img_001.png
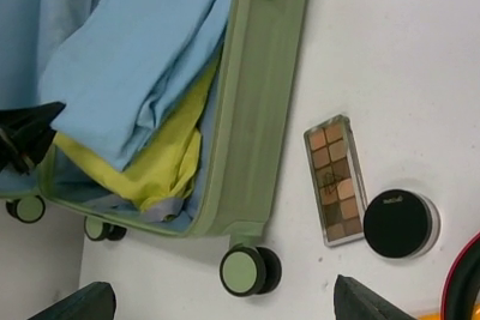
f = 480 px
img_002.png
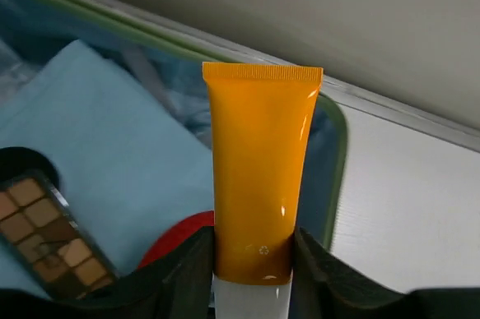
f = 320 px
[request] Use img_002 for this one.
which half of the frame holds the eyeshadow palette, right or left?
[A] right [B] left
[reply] B
